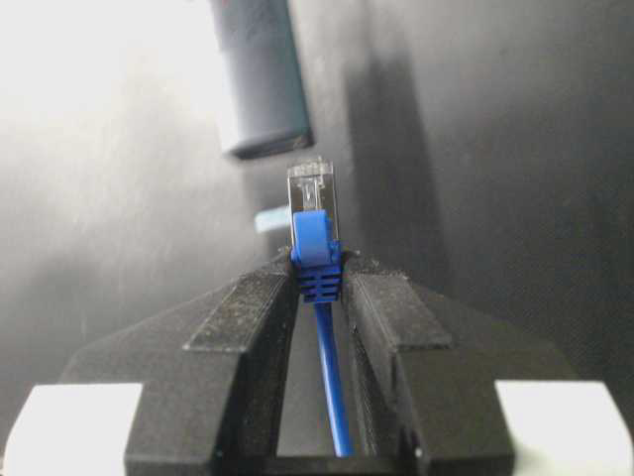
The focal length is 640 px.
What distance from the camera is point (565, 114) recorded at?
22.4 cm

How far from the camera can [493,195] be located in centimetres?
22.3

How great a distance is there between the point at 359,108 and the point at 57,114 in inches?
4.96

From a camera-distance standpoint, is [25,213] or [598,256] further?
[25,213]

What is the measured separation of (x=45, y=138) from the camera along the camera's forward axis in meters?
0.266

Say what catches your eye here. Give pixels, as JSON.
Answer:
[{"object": "hub", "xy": [256, 83]}, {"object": "LAN cable", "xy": [315, 253]}]

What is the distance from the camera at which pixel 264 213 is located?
0.239 meters

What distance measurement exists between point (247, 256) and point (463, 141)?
88 mm

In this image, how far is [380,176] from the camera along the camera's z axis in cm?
23.3

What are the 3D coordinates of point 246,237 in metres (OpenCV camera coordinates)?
(-0.025, -0.004, 0.238)

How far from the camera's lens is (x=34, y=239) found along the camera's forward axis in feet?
0.842

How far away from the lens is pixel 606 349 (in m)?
0.205

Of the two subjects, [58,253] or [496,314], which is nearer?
[496,314]

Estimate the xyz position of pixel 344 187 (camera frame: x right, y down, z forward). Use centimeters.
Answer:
(1.1, -2.2, 23.4)

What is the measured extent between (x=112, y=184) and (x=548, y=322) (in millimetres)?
170

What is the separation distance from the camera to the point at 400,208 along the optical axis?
229mm
